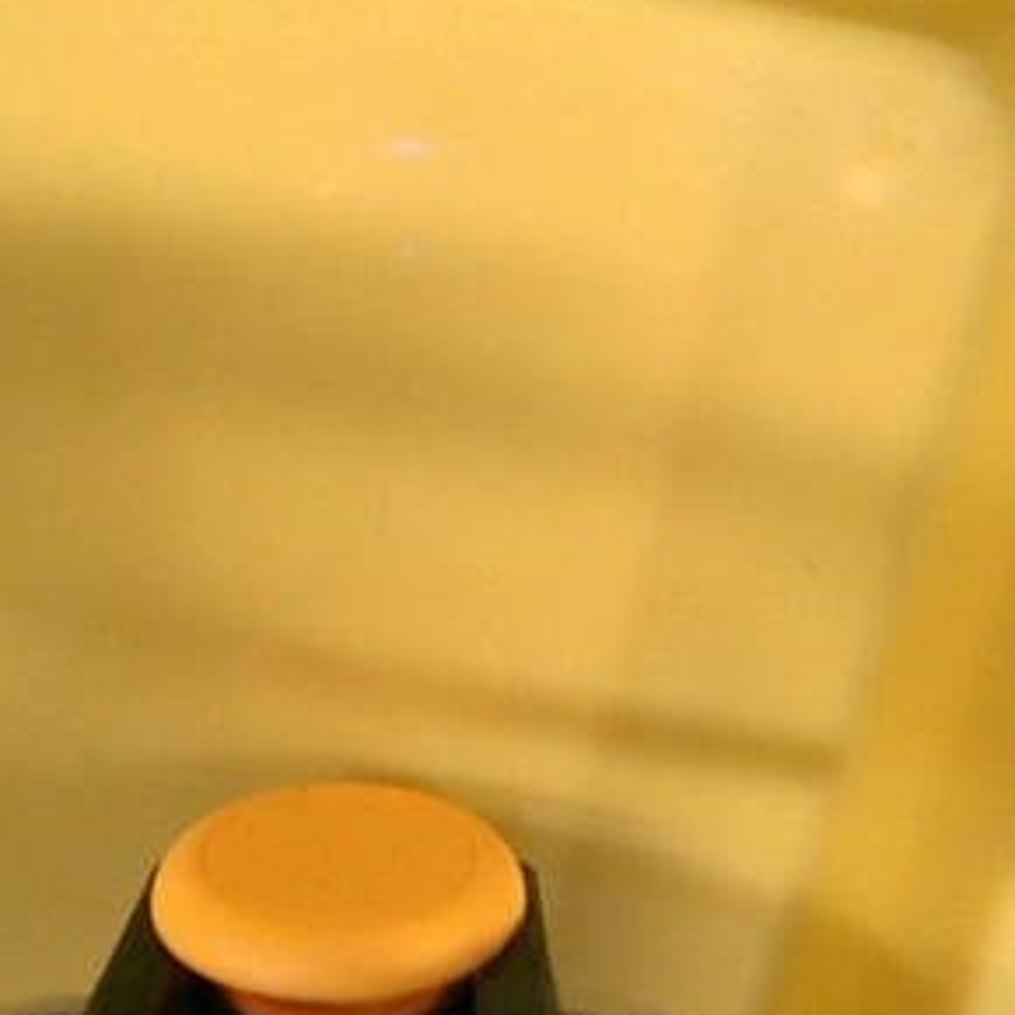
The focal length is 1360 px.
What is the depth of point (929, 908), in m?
0.15
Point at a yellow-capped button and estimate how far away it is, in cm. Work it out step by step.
Pixel: (327, 897)
Edge pixels: (152, 901), (523, 901)
Span in the image = 523 − 152 = 371 px
True span ≈ 3.7 cm
Depth = focal length × true span ÷ span in the image = 1360 × 3.7 ÷ 371 = 13.6 cm
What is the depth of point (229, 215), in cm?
15.2
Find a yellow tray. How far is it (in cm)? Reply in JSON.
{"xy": [78, 243], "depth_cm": 15.4}
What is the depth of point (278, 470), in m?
0.16
